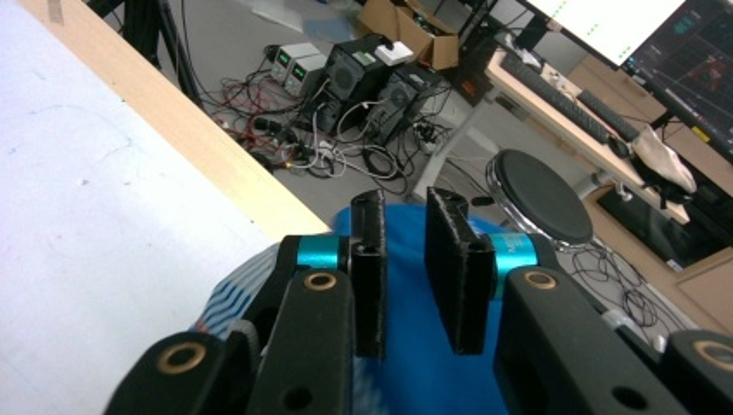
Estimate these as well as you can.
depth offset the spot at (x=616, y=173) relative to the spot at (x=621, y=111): -2.9 ft
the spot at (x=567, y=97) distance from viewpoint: 4.3 ft
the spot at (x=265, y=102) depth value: 5.1 ft
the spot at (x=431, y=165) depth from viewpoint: 5.3 ft
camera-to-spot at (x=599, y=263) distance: 7.0 ft
